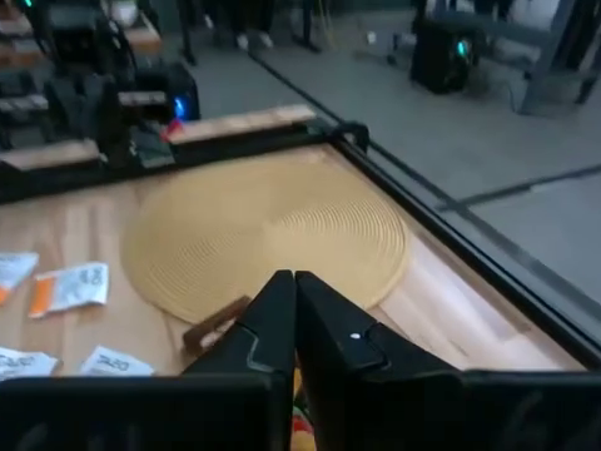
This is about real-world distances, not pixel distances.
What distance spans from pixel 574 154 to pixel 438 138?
2.476ft

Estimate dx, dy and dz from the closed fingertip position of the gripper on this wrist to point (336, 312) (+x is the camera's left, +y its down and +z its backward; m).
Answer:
(-0.007, -0.001, 0.029)

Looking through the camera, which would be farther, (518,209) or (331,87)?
(331,87)

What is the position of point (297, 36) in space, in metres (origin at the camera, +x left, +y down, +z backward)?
(0.043, -2.074, -4.484)

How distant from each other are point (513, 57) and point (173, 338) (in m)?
3.48

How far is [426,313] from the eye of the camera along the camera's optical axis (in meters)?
0.44

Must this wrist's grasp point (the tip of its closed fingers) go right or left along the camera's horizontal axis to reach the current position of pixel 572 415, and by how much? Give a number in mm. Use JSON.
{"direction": "right", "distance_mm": 24}

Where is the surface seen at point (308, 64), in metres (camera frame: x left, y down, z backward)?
(-0.068, -1.508, -3.834)

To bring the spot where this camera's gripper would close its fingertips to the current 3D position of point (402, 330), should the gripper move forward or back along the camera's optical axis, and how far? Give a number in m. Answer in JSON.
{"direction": "forward", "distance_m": 0.310}

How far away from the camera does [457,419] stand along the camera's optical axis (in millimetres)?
38

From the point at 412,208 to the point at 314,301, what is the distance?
0.51 metres

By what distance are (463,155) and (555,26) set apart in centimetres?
113.1

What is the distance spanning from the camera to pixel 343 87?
339.2cm

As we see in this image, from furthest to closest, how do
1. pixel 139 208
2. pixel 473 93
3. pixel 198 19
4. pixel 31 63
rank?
pixel 198 19 → pixel 473 93 → pixel 31 63 → pixel 139 208

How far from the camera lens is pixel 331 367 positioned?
70mm

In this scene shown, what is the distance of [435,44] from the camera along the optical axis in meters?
3.16

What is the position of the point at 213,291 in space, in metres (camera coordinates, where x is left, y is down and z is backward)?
(0.097, 0.073, -0.447)

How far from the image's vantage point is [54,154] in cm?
65.6

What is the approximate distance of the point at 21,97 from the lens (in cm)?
40.9

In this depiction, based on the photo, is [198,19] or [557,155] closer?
[557,155]

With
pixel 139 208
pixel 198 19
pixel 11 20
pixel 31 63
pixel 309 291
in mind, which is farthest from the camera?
pixel 198 19

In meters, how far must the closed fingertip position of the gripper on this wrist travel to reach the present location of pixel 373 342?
0.04

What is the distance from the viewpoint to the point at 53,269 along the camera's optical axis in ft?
1.50

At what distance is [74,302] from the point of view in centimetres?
41.8

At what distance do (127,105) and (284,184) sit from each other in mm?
262

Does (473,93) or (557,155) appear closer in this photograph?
(557,155)

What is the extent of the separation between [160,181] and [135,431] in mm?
630
